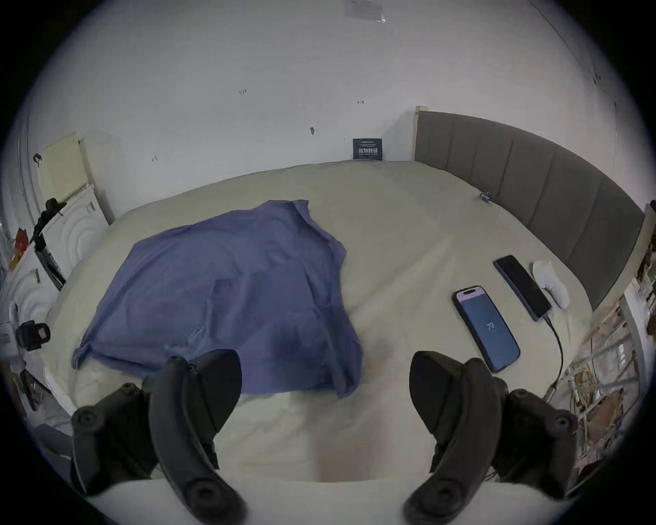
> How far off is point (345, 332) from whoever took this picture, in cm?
24.0 cm
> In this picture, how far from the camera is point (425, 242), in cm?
37.1 cm
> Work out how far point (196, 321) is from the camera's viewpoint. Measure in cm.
25.8 cm
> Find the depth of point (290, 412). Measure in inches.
6.8 in
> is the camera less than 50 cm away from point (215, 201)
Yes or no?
no
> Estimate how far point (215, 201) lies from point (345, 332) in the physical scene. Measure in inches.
26.9 in
